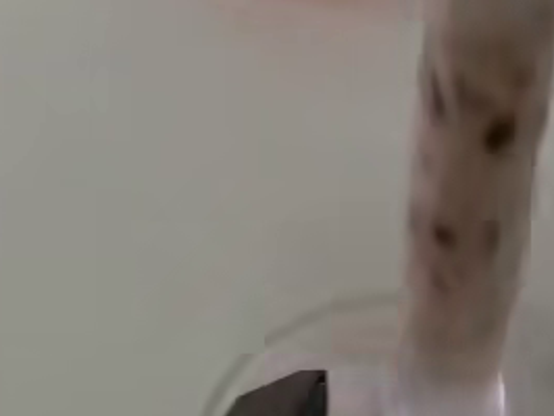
1. Where along the depth axis is the spot at [455, 32], counting from the camera (mm)? Roughly is fine.
69 millimetres
2. Which is more close to camera, the spot at [532, 102] or the spot at [417, 350]?
the spot at [532, 102]
3. Give the pixel coordinates of a pinkish stem. Not visible? Then just say missing.
[486, 136]
